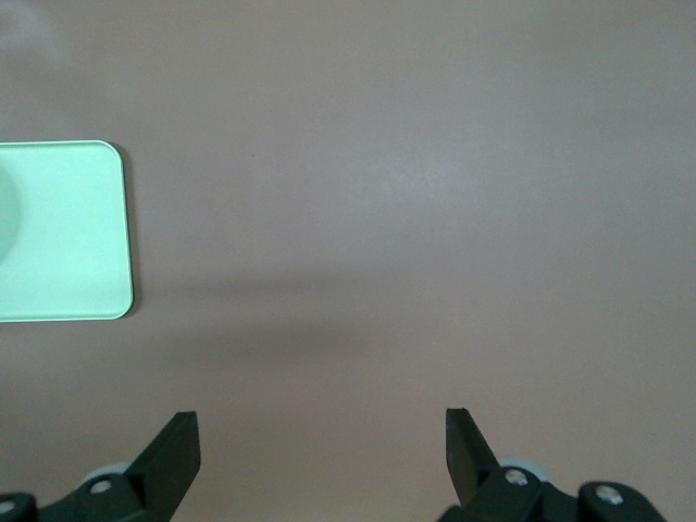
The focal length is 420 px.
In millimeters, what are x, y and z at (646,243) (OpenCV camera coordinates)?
(441, -29, 621)

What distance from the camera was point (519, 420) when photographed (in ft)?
2.145

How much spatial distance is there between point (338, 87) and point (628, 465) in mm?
735

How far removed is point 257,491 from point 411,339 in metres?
0.350

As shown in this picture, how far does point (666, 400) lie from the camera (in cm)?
64.7

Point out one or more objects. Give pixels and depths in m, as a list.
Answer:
- light green tray (65,234): 0.627 m

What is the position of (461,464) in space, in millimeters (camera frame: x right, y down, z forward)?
(34, 62, 127)

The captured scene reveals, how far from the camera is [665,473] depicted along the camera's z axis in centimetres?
66.0

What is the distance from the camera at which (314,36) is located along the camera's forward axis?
0.596 m

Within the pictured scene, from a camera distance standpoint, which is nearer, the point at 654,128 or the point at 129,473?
the point at 129,473

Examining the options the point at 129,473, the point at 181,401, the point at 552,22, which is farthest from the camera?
the point at 181,401

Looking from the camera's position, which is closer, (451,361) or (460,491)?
(460,491)

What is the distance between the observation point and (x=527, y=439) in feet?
2.156

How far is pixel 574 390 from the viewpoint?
0.647m

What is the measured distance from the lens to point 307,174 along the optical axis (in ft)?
2.026

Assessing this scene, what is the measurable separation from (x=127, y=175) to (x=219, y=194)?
13.9cm

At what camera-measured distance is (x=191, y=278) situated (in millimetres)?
637

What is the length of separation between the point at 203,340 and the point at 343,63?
1.514ft
